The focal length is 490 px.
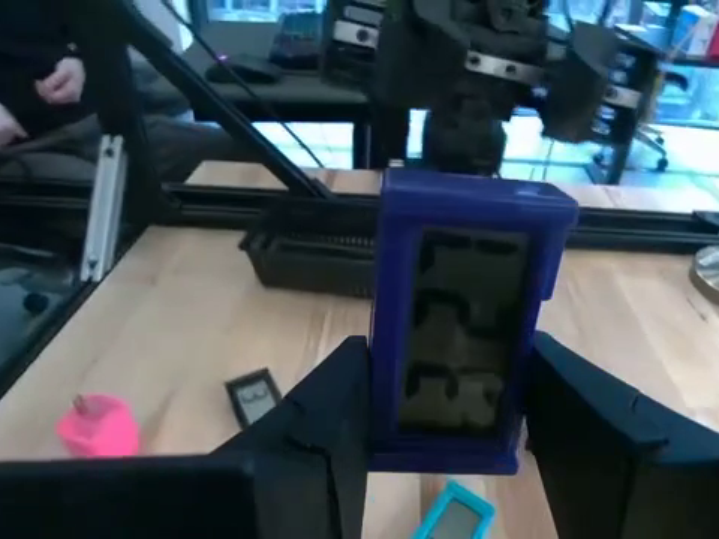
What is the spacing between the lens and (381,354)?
0.091 metres

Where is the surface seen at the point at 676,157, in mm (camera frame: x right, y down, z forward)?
(2014, -711, 2881)

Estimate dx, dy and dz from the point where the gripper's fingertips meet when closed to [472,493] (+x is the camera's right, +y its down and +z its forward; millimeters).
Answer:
(51, 126, 198)

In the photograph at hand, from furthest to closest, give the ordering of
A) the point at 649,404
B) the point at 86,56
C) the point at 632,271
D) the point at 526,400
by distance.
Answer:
the point at 632,271, the point at 86,56, the point at 526,400, the point at 649,404

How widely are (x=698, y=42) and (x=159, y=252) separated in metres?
2.211

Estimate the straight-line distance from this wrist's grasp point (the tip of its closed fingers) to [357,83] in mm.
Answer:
183

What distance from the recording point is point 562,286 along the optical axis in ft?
1.665

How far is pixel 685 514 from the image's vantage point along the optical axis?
0.048 meters

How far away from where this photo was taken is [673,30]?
188.7cm

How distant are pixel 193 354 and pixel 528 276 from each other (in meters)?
0.394

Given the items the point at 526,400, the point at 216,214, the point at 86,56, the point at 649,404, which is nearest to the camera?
the point at 649,404

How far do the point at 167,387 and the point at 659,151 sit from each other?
3.280 m

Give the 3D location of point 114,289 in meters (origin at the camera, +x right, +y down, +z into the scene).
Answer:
(-0.239, 0.020, 0.502)

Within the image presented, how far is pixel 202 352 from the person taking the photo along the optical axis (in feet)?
1.421

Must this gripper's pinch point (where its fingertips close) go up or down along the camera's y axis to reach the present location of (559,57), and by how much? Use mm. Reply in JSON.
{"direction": "up", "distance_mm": 126}

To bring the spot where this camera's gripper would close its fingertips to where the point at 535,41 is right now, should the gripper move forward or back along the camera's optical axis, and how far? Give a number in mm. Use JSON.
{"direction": "forward", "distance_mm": 133}

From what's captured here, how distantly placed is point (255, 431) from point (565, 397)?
48mm

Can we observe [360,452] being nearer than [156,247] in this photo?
Yes

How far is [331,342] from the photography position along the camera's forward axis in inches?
17.40

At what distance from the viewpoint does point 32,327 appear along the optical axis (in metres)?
0.457

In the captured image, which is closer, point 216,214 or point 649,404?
point 649,404

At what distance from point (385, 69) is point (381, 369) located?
0.585 feet

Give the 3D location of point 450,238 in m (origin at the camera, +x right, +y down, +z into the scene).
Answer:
(0.016, -0.005, 0.082)

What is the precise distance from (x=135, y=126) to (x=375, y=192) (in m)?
0.292

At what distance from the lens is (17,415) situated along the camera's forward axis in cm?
38.1

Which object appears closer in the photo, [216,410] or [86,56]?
[216,410]

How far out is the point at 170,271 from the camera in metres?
0.528
